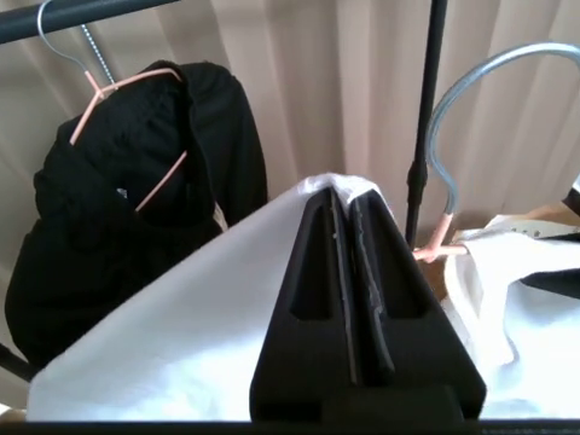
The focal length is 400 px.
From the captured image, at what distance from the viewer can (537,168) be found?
136.5 cm

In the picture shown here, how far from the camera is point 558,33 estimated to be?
0.95 meters

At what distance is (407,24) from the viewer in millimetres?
818

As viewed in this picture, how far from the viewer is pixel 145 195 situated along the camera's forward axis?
50.0 cm

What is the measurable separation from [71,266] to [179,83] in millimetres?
298

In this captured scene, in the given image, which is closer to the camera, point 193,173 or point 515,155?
point 193,173

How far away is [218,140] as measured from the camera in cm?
63.2

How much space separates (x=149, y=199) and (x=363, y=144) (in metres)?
0.65

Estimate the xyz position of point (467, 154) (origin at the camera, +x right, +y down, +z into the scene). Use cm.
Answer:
(53.9, -19.3, 116.7)

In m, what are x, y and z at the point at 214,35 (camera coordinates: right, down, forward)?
(-0.136, -0.330, 0.724)

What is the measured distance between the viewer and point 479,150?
3.843 feet

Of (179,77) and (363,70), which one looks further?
(363,70)

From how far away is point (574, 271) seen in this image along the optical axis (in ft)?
0.75

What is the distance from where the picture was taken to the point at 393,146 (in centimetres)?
106.9

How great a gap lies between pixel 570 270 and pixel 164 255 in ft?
1.30

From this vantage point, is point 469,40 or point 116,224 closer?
point 116,224

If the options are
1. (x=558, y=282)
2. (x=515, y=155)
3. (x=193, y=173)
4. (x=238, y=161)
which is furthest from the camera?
(x=515, y=155)

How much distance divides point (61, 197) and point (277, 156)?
618mm

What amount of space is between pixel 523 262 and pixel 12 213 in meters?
0.87

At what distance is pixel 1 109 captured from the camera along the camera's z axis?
649 millimetres

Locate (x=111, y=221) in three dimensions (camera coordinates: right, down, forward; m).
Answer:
(-0.188, 0.004, 0.430)

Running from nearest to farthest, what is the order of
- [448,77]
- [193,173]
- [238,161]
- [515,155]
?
1. [193,173]
2. [238,161]
3. [448,77]
4. [515,155]

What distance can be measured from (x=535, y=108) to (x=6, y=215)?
1.35m
